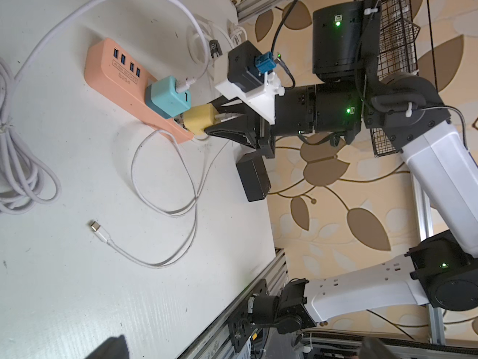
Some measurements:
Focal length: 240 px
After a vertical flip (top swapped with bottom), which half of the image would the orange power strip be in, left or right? left
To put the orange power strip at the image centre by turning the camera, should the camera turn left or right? left
